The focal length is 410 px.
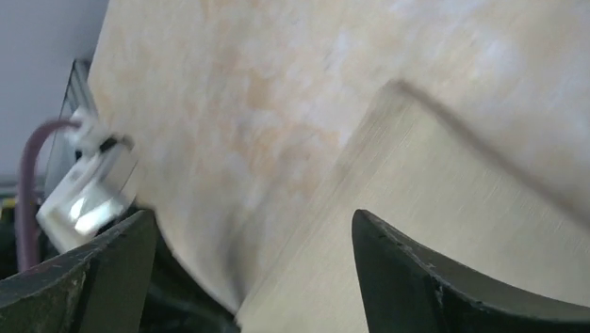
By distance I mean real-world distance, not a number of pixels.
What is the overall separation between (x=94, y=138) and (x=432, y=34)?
193 mm

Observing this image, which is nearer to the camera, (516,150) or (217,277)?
(516,150)

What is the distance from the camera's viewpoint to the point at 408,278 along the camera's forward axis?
0.314 feet

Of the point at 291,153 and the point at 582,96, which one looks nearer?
the point at 582,96

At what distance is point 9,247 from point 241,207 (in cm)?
16.1

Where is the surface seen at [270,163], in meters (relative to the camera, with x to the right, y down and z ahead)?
(-0.019, -0.002, 0.293)

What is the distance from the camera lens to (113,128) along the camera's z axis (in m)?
0.508

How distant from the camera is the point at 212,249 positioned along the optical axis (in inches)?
13.69

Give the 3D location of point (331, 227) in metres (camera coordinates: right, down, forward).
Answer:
(0.021, 0.037, 0.252)

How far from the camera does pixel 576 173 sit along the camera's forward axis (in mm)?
165

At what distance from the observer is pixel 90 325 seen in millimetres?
87

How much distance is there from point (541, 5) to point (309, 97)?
13.1 cm

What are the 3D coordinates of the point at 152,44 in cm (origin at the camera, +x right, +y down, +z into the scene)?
(-15.3, -13.0, 42.3)

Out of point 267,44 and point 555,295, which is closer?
point 555,295

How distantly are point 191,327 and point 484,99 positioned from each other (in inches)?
9.73

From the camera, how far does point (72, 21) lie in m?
0.565

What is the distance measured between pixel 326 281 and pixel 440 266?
16.7cm

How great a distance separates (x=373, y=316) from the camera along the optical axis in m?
0.123

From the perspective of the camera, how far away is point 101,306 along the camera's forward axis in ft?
0.307

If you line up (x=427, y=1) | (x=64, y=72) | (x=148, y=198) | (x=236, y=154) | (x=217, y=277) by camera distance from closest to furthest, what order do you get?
(x=427, y=1)
(x=236, y=154)
(x=217, y=277)
(x=148, y=198)
(x=64, y=72)

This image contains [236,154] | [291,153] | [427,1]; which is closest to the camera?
[427,1]

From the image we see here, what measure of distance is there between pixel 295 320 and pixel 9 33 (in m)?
0.553

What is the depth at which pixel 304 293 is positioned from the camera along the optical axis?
10.59 inches
